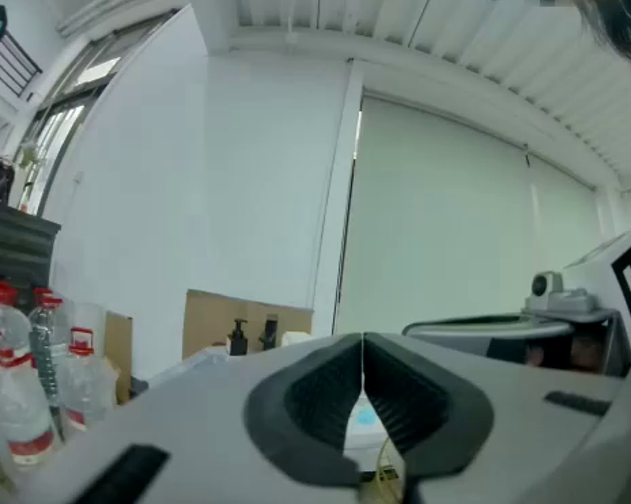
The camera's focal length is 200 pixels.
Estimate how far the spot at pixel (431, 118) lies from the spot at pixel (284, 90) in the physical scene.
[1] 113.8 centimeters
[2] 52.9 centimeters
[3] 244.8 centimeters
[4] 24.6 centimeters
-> 1
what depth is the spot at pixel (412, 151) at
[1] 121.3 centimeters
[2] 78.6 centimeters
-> 1
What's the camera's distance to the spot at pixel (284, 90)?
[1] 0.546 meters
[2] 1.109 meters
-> 2
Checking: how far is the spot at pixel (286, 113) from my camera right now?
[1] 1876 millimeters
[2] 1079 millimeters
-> 2
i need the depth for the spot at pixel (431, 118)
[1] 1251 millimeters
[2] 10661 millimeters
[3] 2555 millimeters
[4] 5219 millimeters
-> 1
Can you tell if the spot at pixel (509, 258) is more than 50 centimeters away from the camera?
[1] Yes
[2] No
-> 1
